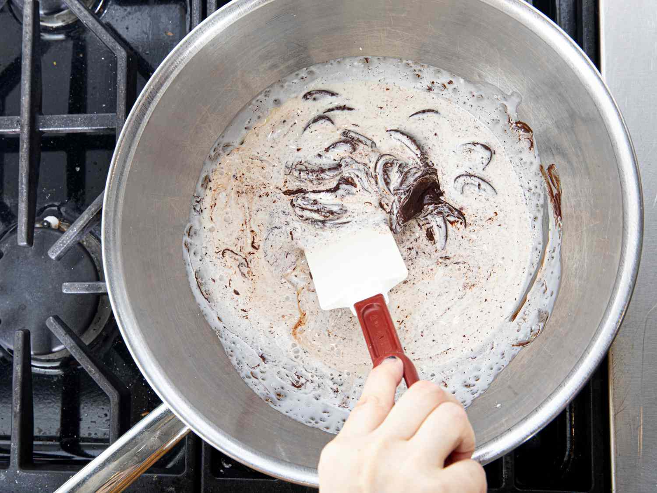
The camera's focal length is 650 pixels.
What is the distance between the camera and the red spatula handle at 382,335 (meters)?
Approximately 0.383 m.
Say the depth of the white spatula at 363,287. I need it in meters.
Approximately 0.412 m.
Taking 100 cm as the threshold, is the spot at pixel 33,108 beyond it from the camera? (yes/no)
No.
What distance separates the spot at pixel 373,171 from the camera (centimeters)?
Approximately 45.9 cm.
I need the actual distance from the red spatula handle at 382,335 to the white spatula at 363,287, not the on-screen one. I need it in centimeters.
Approximately 4.0 cm.
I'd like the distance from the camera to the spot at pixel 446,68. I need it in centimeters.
Approximately 44.5 cm.
